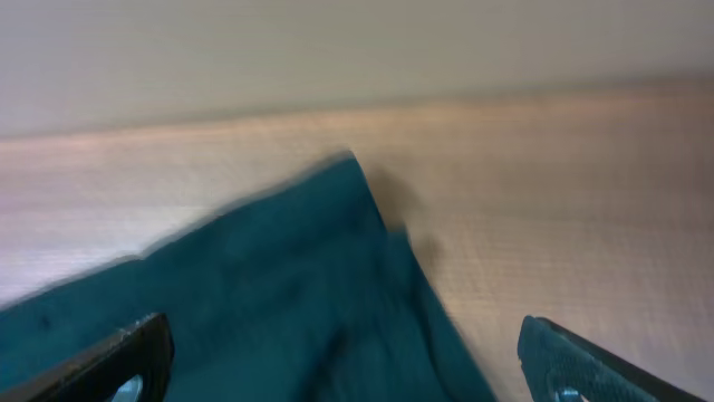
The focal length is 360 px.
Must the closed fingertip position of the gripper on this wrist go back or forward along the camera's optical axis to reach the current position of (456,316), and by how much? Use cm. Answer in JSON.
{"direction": "forward", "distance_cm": 13.4}

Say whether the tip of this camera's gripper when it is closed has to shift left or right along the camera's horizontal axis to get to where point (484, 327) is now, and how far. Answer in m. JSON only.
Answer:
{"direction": "right", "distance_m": 0.081}

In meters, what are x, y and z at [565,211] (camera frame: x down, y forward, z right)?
(0.008, 0.249, 0.146)

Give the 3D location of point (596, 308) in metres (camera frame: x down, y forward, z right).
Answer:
(0.065, 0.215, 0.145)

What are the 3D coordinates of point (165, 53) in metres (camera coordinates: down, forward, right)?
(-0.113, 0.276, -0.144)

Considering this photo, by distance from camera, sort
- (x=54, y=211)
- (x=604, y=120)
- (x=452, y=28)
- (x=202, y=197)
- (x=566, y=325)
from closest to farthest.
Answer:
(x=566, y=325) → (x=452, y=28) → (x=604, y=120) → (x=202, y=197) → (x=54, y=211)

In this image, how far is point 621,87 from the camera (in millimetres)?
268

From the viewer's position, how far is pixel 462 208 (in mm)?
266

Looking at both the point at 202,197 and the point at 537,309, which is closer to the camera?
the point at 537,309

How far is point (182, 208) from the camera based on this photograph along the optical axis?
320 mm

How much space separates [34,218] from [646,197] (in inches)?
20.60

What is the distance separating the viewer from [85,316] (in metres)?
0.281

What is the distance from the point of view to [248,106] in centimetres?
32.4

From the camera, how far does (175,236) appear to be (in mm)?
304

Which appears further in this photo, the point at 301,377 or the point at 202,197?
the point at 202,197

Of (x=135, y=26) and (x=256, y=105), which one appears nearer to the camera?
(x=135, y=26)

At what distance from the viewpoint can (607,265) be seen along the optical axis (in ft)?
0.742

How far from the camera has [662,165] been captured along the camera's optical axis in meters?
0.252

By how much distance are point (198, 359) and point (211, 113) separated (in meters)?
0.213

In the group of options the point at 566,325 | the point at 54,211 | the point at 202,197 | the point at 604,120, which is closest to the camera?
the point at 566,325

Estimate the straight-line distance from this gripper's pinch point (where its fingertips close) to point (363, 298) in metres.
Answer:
0.154

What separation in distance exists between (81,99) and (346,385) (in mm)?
345

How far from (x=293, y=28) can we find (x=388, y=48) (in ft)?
0.220

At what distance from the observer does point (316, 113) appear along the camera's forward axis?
32.6 cm

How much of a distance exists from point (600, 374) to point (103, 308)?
1.079 feet

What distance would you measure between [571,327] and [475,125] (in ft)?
0.545

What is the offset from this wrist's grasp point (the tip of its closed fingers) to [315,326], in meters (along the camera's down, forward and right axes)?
(0.050, 0.148, -0.026)
